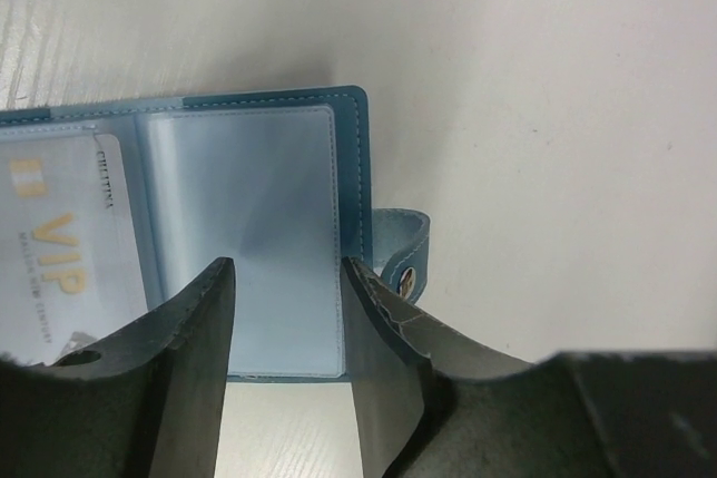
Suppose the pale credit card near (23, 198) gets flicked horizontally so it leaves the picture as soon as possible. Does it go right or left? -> left
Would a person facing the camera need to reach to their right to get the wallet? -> yes
